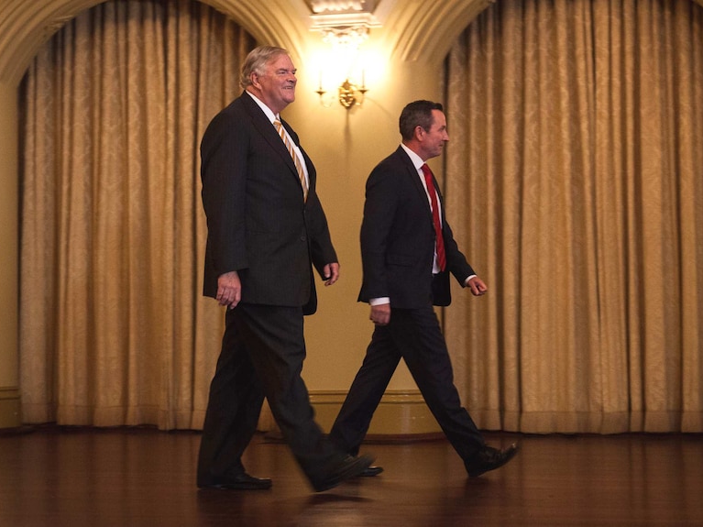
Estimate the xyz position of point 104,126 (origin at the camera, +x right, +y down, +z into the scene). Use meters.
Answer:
(-1.58, -0.87, 6.73)

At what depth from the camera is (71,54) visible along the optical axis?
6863mm

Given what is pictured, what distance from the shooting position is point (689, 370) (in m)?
5.81

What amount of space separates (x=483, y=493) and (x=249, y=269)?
1171 mm

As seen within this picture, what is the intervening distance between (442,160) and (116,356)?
2375 millimetres

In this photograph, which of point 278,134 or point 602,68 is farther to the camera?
point 602,68

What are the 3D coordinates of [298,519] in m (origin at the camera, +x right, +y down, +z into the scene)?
(-0.17, 0.80, 3.30)

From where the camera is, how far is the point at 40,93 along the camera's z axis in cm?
687

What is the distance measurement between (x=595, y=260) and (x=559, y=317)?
38 cm

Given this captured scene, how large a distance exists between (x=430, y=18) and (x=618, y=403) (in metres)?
2.41

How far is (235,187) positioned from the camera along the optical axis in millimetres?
3596

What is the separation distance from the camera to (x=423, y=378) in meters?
4.22

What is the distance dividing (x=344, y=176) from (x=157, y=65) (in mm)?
1564

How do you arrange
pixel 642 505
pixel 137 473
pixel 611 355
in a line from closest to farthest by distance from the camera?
pixel 642 505, pixel 137 473, pixel 611 355

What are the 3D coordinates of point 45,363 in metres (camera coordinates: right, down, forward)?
(-1.97, 0.64, 6.80)

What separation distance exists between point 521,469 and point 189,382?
2.65 metres

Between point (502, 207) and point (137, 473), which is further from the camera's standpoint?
point (502, 207)

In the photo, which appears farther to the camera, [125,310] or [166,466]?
[125,310]

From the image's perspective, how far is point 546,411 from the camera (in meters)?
5.95

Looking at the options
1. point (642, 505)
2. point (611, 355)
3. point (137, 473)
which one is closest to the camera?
point (642, 505)

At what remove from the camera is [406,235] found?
14.1 feet

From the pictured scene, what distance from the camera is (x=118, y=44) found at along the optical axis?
267 inches

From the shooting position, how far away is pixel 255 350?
12.2 ft
